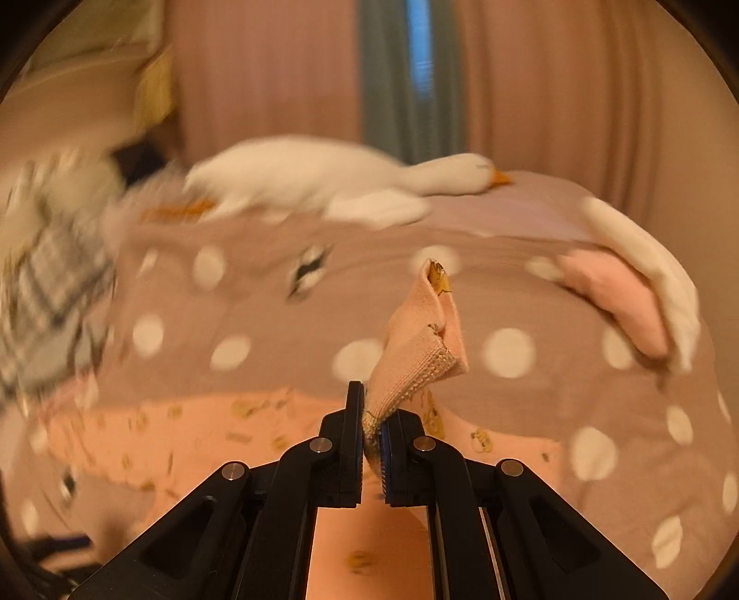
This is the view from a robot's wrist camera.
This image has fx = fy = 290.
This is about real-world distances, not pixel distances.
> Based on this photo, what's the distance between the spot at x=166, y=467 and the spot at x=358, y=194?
58.2 cm
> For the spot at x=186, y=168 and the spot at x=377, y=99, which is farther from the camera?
the spot at x=186, y=168
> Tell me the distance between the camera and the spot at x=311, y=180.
51.2 cm
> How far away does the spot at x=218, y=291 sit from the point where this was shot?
44.7 cm
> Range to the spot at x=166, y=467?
24.4 cm
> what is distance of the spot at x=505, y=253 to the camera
41.0 cm
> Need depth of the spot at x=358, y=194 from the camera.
55.1 cm
